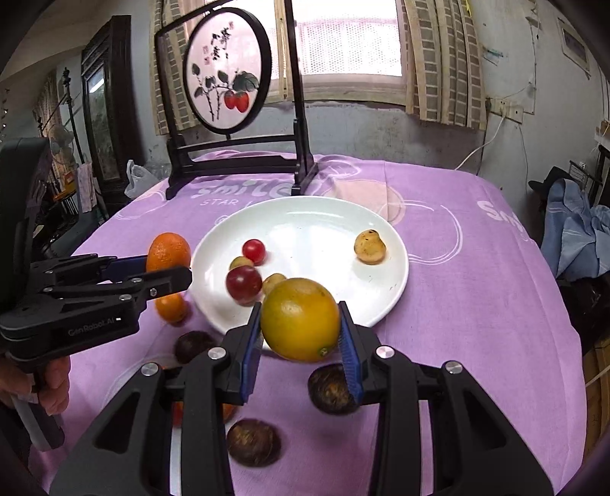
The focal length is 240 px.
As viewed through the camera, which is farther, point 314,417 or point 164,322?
point 164,322

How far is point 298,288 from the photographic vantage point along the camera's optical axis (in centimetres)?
10.5

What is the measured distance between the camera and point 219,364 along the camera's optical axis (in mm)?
69

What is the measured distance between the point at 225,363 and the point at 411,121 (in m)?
1.062

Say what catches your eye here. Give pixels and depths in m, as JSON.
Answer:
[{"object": "yellow-green citrus", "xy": [300, 319], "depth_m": 0.095}, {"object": "purple tablecloth", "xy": [475, 275], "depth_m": 0.230}]

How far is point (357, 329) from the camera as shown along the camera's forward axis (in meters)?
0.093

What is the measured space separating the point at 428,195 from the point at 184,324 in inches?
16.77

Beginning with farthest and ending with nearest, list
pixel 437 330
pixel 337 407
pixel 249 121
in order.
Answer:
1. pixel 249 121
2. pixel 437 330
3. pixel 337 407

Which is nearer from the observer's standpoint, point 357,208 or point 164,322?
point 164,322

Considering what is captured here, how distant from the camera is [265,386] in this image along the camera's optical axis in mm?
177

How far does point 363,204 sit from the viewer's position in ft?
1.209

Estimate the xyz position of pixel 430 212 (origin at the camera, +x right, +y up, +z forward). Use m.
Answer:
(0.205, 0.059, 0.333)

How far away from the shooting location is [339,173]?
0.484 meters

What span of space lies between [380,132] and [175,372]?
1.070 meters

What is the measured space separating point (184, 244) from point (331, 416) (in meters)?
0.178

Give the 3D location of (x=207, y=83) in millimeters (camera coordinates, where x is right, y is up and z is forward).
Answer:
(-211, 367, 393)

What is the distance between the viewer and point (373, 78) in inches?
30.62

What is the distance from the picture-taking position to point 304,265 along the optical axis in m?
0.285
